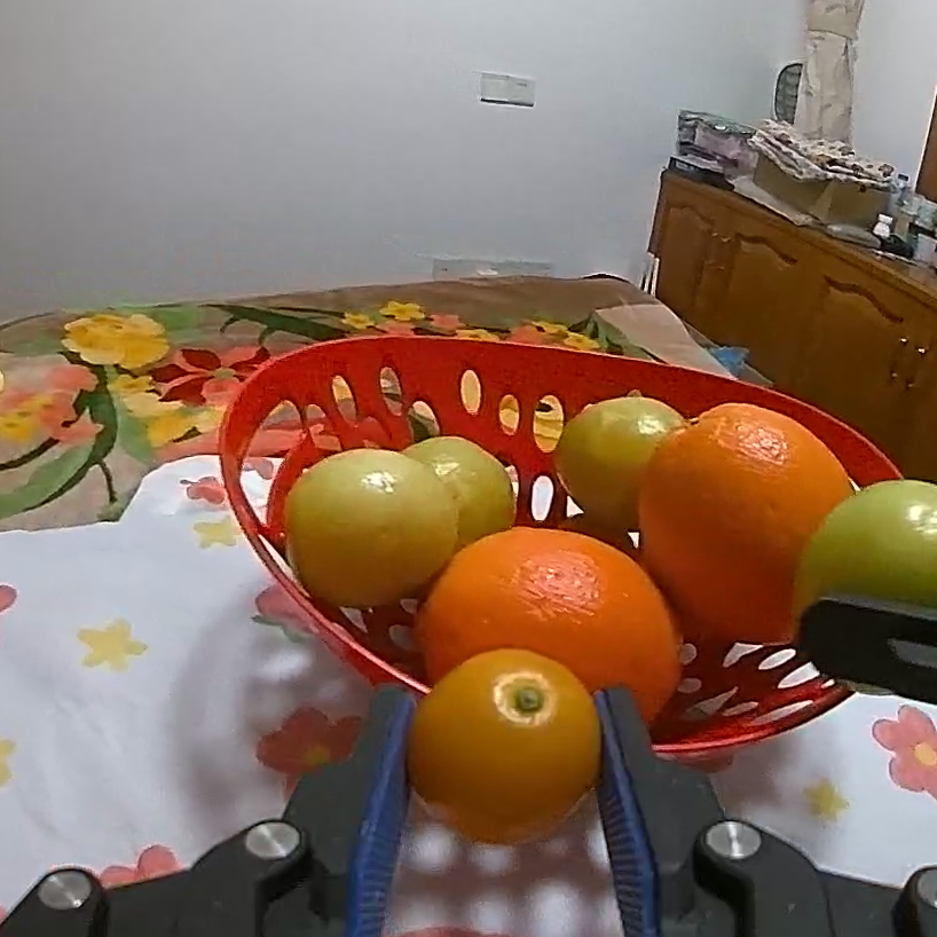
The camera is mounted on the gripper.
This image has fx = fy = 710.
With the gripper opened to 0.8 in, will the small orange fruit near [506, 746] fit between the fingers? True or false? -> false
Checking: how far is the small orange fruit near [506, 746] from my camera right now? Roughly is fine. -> Measured from the camera, the small orange fruit near [506, 746] is 10 cm away.
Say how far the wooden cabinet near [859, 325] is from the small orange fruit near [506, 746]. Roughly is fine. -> The estimated distance from the small orange fruit near [506, 746] to the wooden cabinet near [859, 325] is 176 cm.
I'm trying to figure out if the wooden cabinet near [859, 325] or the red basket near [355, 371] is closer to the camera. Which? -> Of the wooden cabinet near [859, 325] and the red basket near [355, 371], the one in front from the camera's view is the red basket.
